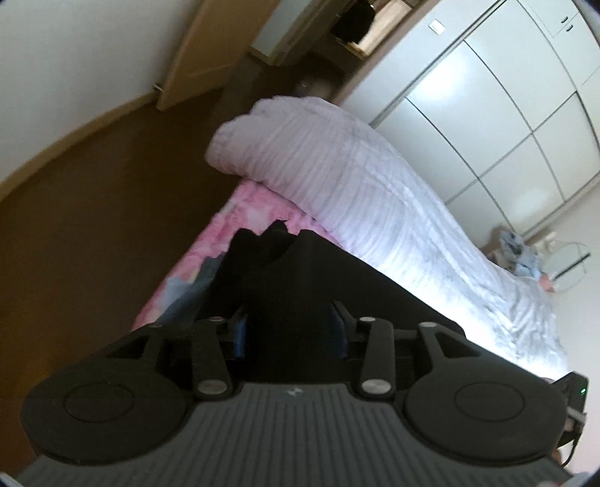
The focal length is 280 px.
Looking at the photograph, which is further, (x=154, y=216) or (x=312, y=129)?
(x=154, y=216)

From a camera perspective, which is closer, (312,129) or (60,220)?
(312,129)

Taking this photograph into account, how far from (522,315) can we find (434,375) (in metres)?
1.61

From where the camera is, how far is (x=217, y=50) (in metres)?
1.40

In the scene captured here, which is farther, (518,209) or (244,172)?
(518,209)

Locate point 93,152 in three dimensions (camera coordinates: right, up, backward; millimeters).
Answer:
(-932, 400, -1008)

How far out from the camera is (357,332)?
0.10 metres

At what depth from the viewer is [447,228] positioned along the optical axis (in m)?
0.93

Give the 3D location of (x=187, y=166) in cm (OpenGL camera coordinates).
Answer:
(-53.5, 36.0, -130.0)

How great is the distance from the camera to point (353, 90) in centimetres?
172.0

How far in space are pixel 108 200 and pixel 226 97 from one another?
1274 millimetres

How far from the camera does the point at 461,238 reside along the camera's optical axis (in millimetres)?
1018

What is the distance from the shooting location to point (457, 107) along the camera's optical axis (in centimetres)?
156.8

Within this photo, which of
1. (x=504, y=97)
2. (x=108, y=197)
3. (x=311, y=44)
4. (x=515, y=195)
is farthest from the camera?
(x=311, y=44)

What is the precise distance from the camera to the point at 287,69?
291.2 centimetres

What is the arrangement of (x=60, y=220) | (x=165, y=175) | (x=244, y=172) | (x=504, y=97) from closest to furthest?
1. (x=244, y=172)
2. (x=60, y=220)
3. (x=165, y=175)
4. (x=504, y=97)

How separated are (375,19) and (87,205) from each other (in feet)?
12.58

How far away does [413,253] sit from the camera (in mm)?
686

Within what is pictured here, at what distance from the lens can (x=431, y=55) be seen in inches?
54.47

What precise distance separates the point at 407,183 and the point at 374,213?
0.827ft

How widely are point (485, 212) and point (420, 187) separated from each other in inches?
64.35

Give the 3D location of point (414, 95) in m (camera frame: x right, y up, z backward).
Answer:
(0.824, 0.986, -1.620)

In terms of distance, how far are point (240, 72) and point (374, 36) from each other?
80.54 inches
